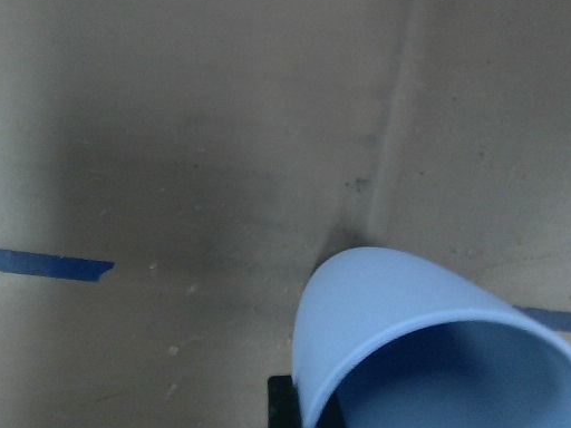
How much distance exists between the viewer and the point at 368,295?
15.0 cm

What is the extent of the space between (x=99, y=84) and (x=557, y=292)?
0.223m

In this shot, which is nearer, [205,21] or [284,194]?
[205,21]

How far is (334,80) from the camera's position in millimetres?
210

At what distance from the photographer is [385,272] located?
0.170 metres

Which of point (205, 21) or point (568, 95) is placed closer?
point (205, 21)

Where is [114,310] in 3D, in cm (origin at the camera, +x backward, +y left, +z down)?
(-22.5, 7.6, 4.3)

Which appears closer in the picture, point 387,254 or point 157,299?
point 387,254

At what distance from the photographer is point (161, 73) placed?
20.2cm

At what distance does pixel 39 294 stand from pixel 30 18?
0.113 meters

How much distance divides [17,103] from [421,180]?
168mm

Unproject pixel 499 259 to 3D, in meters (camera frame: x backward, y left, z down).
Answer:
(-0.238, -0.097, 0.021)

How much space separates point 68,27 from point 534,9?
185 mm

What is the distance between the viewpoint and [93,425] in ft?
0.781

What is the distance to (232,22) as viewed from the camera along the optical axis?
0.201 meters

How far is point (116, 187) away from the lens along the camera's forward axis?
0.695 feet

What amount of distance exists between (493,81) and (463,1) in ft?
0.115

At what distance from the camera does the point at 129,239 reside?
0.218 metres

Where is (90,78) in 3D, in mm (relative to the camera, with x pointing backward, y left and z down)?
(-200, 76, -53)

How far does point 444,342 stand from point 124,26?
0.172 meters

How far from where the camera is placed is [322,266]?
223mm
